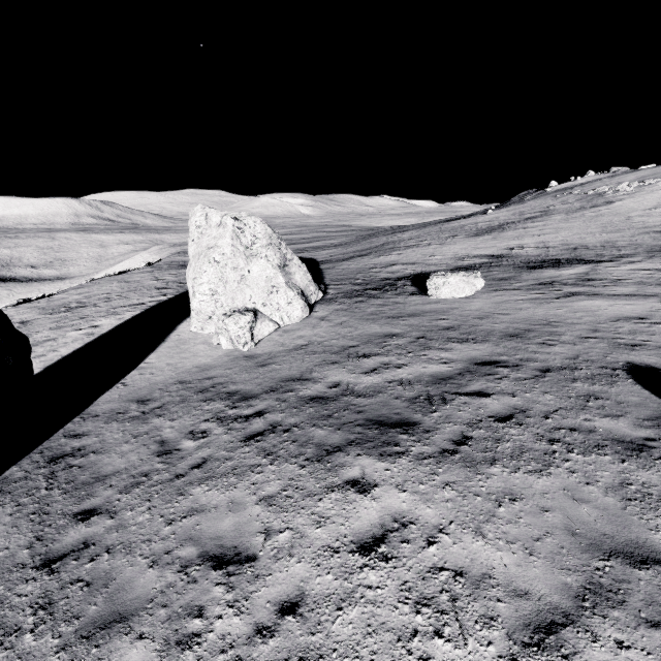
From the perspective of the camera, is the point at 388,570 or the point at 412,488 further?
the point at 412,488

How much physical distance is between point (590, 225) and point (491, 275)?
1910 cm

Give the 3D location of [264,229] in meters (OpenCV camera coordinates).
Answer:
(-3.15, -4.83, 15.87)

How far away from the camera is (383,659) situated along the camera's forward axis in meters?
3.85

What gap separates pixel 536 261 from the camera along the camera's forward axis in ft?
71.6

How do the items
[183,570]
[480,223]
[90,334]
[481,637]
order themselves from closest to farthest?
[481,637], [183,570], [90,334], [480,223]

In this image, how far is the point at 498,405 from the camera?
25.4ft

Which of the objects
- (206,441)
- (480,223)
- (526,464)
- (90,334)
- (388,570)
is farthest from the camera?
(480,223)

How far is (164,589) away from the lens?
5.12 m

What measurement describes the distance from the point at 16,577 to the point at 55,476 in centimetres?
305

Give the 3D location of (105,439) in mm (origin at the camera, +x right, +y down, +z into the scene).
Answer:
(-6638, 3220, 9766)

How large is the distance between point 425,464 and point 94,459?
8.65 meters

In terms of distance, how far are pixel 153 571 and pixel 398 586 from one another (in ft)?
13.1

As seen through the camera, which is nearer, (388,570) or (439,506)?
(388,570)

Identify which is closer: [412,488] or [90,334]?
[412,488]

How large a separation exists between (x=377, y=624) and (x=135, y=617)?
3.54 meters

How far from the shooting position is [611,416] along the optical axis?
702 cm

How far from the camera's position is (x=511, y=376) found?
891 centimetres

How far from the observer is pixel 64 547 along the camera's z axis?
6336 mm

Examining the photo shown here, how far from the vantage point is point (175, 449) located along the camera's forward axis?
8.55m

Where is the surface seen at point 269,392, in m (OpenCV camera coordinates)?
(-1.91, 1.94, 10.27)

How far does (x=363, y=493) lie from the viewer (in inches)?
230

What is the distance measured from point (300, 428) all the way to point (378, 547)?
3.55 meters
